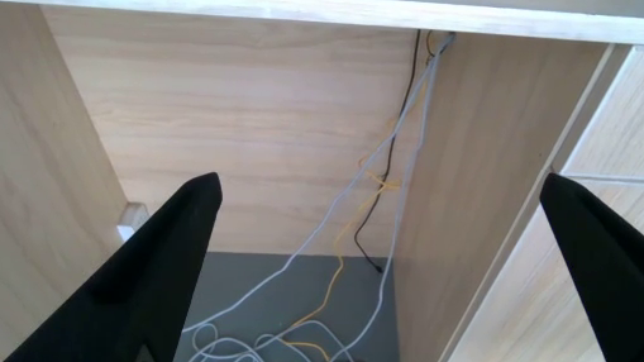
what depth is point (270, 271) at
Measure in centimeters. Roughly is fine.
121 cm
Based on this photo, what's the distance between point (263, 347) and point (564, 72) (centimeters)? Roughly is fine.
95 cm
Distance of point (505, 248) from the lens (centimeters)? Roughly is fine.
46 cm
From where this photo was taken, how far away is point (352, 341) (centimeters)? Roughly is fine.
107 cm
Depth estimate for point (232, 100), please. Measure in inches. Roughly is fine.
36 in
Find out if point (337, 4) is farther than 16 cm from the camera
yes
